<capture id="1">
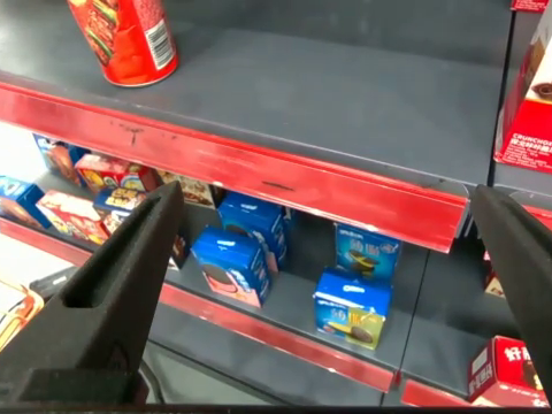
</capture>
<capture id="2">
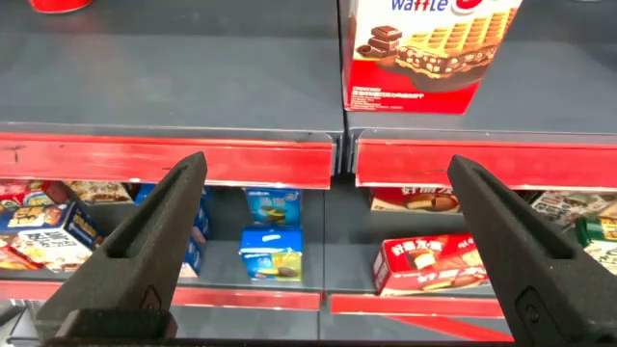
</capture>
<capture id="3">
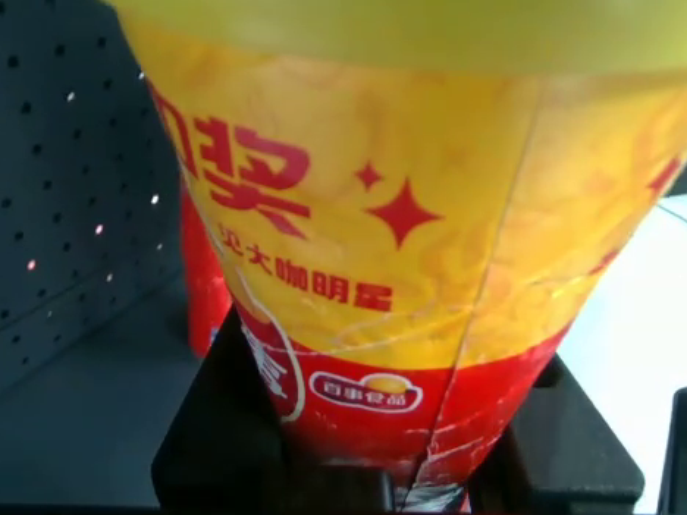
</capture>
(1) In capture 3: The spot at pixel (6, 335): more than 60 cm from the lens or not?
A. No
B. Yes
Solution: A
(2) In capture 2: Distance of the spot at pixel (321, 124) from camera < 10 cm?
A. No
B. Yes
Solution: A
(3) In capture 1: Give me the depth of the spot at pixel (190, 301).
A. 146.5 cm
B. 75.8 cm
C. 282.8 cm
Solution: B
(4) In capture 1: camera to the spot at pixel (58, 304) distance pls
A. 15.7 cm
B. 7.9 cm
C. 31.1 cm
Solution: B
